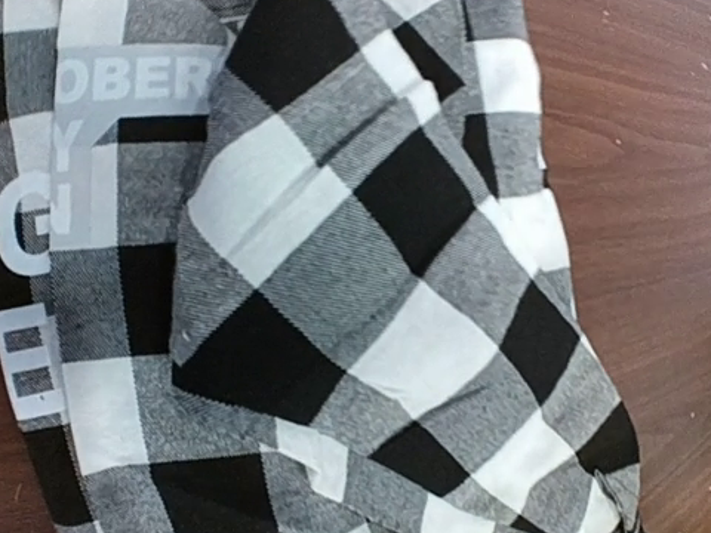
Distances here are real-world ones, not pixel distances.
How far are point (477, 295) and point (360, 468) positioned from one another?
75 mm

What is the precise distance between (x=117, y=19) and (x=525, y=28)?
164mm

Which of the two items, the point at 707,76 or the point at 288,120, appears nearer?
the point at 288,120

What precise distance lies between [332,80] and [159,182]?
65 millimetres

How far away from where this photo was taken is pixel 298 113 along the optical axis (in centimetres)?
14.2

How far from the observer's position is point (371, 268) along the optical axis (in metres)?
0.153

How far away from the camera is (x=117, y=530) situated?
0.134 m

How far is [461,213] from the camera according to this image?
0.577ft

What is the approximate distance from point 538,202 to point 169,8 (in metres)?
0.165

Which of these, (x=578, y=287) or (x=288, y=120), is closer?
(x=288, y=120)

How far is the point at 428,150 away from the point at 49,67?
13.9 cm

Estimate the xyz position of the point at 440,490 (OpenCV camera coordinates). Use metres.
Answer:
(0.032, 0.086, 0.176)

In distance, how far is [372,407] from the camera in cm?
15.7

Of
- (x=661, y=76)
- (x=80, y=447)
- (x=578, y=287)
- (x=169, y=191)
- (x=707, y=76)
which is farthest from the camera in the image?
(x=707, y=76)

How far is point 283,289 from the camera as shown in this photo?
5.55 inches

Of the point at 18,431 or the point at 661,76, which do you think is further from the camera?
the point at 661,76

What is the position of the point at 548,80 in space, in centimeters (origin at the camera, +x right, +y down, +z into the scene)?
(10.5, -10.5, 25.0)

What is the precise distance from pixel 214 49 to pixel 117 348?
0.107m

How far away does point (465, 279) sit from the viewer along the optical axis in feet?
0.577

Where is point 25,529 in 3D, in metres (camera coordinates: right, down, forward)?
(-0.123, 0.093, 0.138)

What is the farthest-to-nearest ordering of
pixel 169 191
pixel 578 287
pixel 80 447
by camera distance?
pixel 578 287 > pixel 169 191 > pixel 80 447

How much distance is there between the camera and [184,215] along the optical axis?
14.2cm

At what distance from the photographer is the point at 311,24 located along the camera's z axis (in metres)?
0.141
